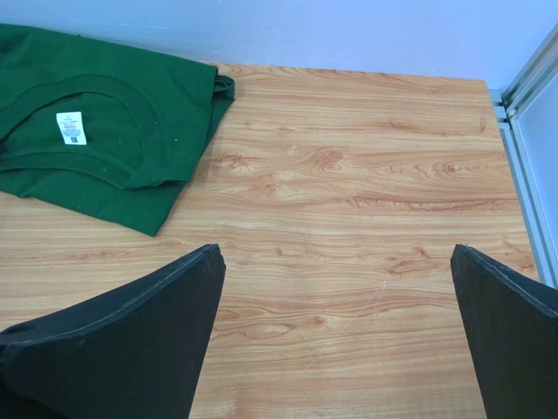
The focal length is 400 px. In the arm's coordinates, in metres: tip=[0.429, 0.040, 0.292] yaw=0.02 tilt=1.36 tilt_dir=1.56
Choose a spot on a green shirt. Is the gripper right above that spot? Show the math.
Green shirt: at (150, 97)
Where the gripper would land: (296, 355)
Offset right in the image ≈ -0.180 m
Offset up in the image ≈ 0.266 m
Image right, in the arm's axes = (cos(yaw), sin(yaw)) = (cos(0.02), sin(0.02)) = (1.000, 0.020)
Image up, in the arm's axes = (-sin(yaw), cos(yaw)) = (-0.020, 1.000)
Move = offset right × image right + offset up × image up = -0.180 × (1.000, 0.020) + 0.266 × (-0.020, 1.000) = (-0.185, 0.262) m
Target = tip + move = (0.429, 0.040) + (-0.185, 0.262) = (0.244, 0.302) m
Length of the move = √((-0.185)² + 0.262²) = 0.321 m
Lined up (within 0.02 m)? 0.321 ≥ 0.02, so no
